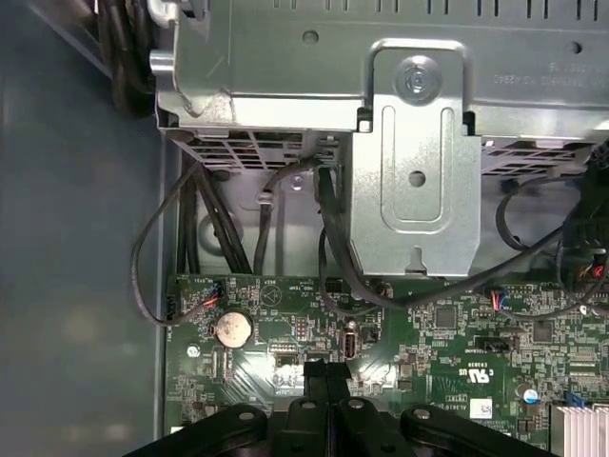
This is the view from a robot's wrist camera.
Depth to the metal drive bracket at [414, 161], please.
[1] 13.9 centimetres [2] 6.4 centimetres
[1] 13.9 centimetres

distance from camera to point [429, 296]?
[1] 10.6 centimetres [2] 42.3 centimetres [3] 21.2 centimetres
[3] 21.2 centimetres

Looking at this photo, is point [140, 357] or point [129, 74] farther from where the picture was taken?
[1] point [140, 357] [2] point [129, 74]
[1] point [140, 357]

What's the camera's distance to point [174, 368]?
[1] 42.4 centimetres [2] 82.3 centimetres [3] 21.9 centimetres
[3] 21.9 centimetres

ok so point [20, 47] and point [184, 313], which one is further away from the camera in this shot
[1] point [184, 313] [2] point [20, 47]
[1] point [184, 313]

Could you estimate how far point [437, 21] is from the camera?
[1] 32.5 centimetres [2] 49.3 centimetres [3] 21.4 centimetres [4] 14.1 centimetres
[4] 14.1 centimetres

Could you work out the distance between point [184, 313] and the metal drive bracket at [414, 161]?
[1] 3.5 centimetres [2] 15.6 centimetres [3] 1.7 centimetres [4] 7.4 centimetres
[2] 15.6 centimetres

